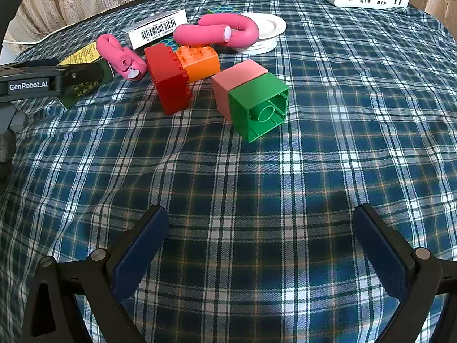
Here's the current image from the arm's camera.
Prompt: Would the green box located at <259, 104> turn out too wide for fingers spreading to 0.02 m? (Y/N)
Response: Y.

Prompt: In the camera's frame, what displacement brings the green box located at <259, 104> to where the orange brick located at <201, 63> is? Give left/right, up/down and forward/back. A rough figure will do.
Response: Left: 0.05 m / up: 0.04 m / forward: 0.05 m.

